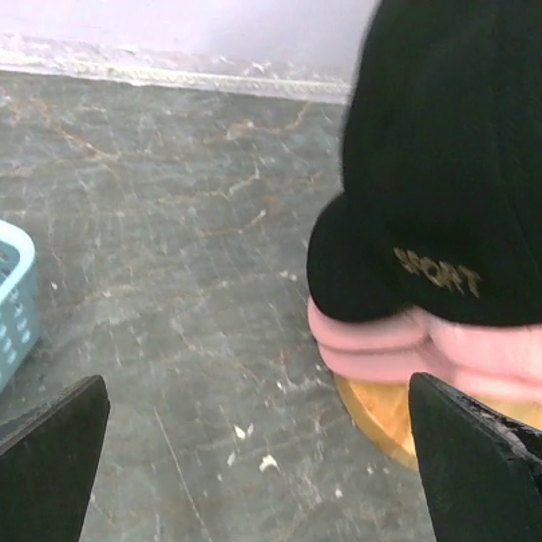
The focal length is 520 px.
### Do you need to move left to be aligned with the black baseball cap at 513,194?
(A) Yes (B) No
B

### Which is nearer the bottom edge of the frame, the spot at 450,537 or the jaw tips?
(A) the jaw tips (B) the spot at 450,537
B

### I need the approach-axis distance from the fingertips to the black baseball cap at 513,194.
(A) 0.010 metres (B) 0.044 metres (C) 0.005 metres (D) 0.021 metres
B

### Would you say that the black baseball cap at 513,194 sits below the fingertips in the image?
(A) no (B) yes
A

